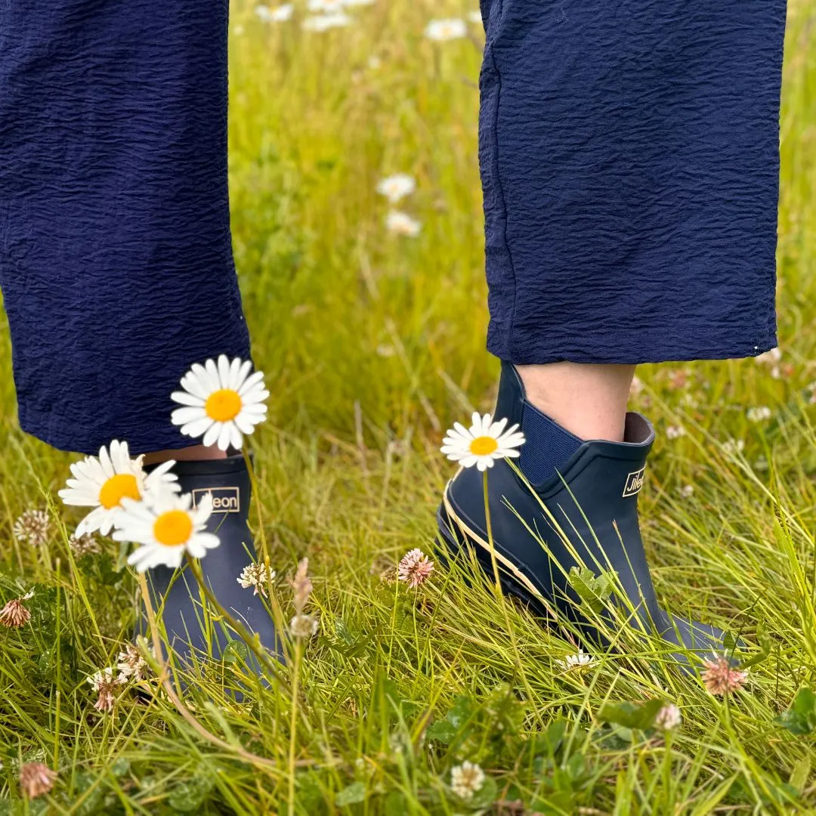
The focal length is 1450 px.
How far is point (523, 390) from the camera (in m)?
1.018
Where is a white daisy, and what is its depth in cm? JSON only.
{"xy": [112, 486], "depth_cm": 81.9}
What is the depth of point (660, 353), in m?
0.939
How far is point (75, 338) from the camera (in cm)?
96.5
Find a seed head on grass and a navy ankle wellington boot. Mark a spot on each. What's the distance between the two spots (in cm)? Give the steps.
Seed head on grass: pixel (300, 603), depth ≈ 76.3 cm
Navy ankle wellington boot: pixel (570, 531), depth ≈ 100.9 cm
Difference in the image plane ≈ 17.0 cm
Depth difference = 100.9 − 76.3 = 24.6 cm
Distance = √(difference in the image plane² + depth difference²) = √(17.0² + 24.6²) = 29.9 cm
